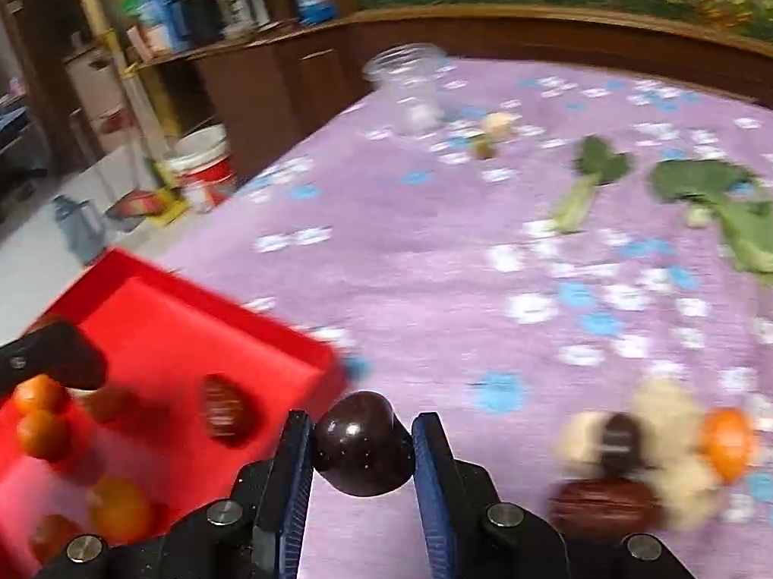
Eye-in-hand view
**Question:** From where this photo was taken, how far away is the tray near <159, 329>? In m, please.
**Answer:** Approx. 0.316 m.

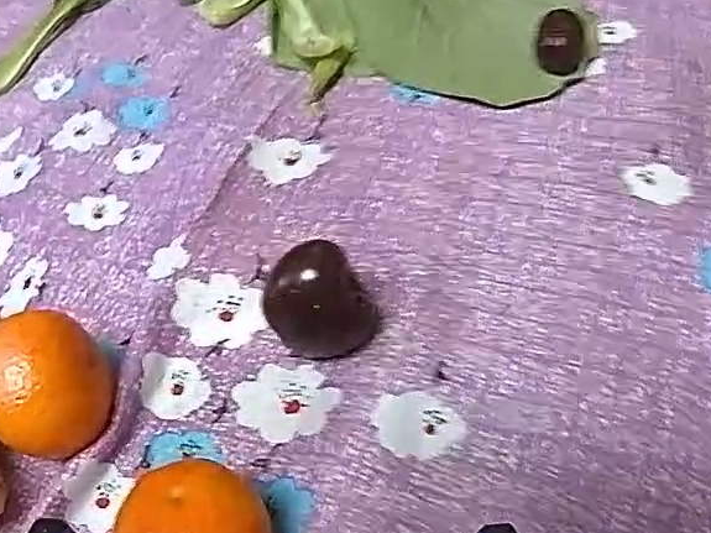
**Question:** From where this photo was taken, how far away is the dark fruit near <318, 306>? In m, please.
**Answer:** Approx. 0.178 m.

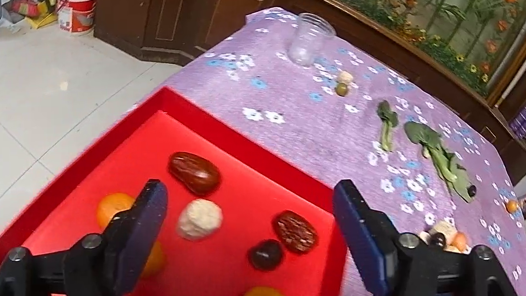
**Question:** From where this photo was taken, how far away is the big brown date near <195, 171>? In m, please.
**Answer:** Approx. 0.235 m.

